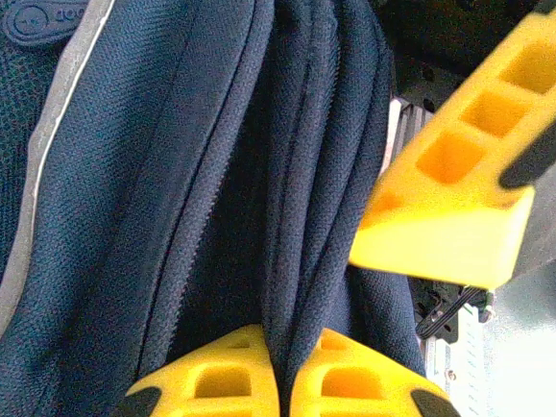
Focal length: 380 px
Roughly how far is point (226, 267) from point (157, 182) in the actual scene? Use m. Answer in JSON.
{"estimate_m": 0.027}
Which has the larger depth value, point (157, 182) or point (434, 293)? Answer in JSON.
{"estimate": "point (434, 293)"}
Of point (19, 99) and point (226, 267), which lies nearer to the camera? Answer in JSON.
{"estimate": "point (226, 267)"}
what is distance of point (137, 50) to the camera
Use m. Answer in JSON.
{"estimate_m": 0.103}
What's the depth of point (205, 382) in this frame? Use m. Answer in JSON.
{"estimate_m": 0.071}
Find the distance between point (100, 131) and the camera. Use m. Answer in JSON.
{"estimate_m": 0.101}
